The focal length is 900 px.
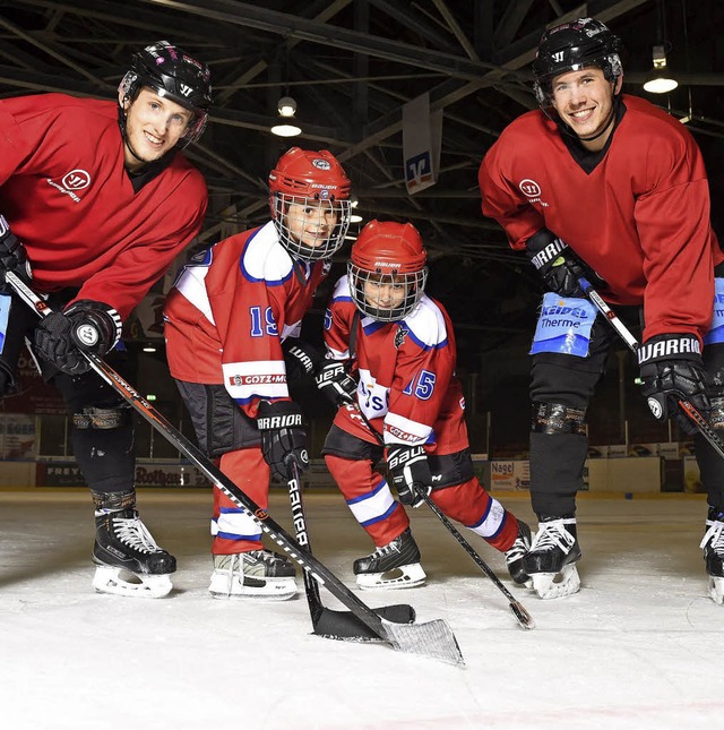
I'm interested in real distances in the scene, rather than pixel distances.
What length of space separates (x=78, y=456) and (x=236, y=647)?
2.92ft

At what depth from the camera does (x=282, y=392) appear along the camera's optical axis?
6.49 ft

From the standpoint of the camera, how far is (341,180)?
219 centimetres

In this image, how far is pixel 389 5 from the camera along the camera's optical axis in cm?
548

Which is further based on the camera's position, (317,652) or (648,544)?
(648,544)

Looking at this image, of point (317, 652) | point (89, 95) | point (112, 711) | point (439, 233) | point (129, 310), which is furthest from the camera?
point (439, 233)

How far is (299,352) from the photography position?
246 cm

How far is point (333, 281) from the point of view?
42.3 feet

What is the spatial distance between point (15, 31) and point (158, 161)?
4.81 metres

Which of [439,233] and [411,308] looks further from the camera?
[439,233]

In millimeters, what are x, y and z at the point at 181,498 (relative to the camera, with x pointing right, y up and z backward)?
(-1849, -1368, -9203)

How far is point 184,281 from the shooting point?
228 cm

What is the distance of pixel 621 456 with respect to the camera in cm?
1179

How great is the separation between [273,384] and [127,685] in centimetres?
93

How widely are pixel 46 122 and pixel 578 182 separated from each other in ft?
3.80

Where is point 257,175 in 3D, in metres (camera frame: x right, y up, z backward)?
(-1.03, 1.85, -8.81)

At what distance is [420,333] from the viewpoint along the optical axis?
7.69 ft

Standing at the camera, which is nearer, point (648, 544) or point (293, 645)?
point (293, 645)

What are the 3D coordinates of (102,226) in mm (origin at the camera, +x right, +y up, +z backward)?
(-582, 309, -2014)

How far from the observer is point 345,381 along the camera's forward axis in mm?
2475

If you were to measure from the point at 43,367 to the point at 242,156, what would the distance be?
7146 millimetres

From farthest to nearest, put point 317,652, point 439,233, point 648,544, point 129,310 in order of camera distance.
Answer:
1. point 439,233
2. point 648,544
3. point 129,310
4. point 317,652

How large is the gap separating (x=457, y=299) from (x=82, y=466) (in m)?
12.5
